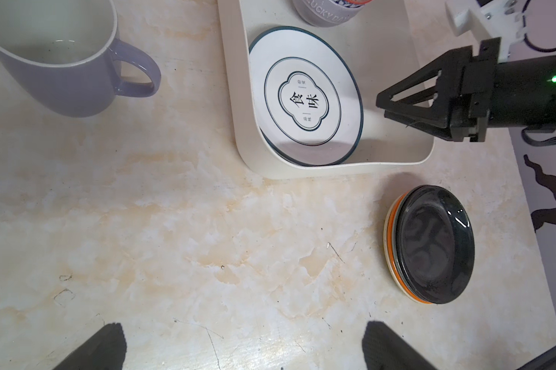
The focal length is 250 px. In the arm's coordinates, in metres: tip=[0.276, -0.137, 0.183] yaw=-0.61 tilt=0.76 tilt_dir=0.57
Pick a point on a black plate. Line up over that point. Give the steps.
Black plate: at (433, 234)
Where the gripper would land: (178, 289)
Error right in the image ≈ 0.356 m
Error up in the image ≈ 0.058 m
Image right, in the arm's axes = (cos(yaw), sin(yaw)) = (cos(-0.61), sin(-0.61)) = (0.820, -0.573)
Image up, in the arm's axes = (-sin(yaw), cos(yaw)) = (0.573, 0.820)
Move = error right · image right + error up · image up = 0.356 · (0.820, -0.573) + 0.058 · (0.573, 0.820) = (0.325, -0.156) m
Goal = tip + move = (0.276, -0.137) + (0.325, -0.156) = (0.601, -0.293) m
Length of the move = √(0.325² + (-0.156)²) = 0.361 m
Already lined up (within 0.02 m)? 0.361 ≥ 0.02, so no
